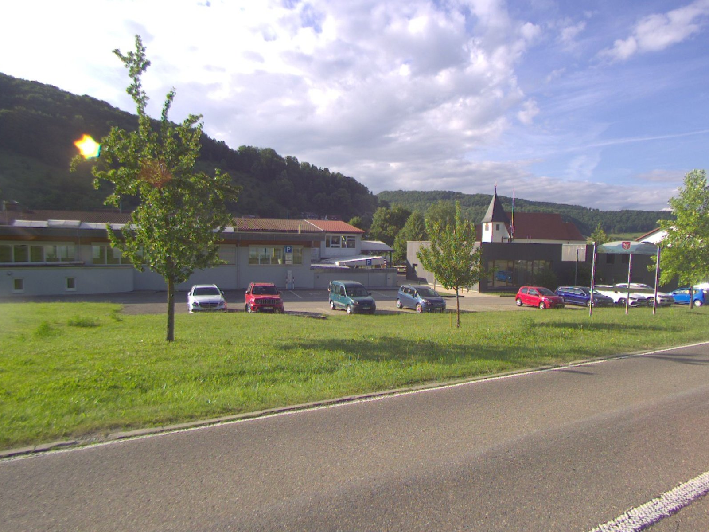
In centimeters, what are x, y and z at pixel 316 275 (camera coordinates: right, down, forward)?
(-361, 85, 4096)

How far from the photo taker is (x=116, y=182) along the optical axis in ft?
31.2

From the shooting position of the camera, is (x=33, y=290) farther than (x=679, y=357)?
Yes

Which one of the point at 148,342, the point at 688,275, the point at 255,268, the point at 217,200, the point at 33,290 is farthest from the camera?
the point at 255,268

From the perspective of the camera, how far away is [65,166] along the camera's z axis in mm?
9682

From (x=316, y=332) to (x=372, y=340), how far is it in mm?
2638

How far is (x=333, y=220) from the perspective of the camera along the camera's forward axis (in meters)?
65.7

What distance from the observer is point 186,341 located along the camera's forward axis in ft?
33.1

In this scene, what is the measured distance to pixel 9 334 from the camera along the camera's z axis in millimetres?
12126

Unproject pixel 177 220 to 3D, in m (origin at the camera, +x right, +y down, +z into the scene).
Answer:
(-3.99, -1.00, 9.78)

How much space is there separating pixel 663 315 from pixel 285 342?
16.0 metres

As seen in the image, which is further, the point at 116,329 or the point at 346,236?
the point at 346,236

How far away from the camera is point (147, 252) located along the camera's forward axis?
10779 millimetres

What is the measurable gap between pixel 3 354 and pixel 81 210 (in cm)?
5294

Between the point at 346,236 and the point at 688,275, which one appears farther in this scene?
the point at 346,236

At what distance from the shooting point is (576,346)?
8674 mm

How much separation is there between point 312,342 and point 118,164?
22.2 ft

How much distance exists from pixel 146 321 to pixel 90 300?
12478 mm

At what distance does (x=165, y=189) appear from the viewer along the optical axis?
1047 centimetres

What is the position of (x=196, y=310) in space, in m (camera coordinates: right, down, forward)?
(-6.82, 1.84, 18.58)

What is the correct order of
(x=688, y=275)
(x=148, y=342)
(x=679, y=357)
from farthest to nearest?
(x=688, y=275), (x=148, y=342), (x=679, y=357)

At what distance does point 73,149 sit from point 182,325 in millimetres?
6364

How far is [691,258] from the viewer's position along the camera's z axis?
1012 inches
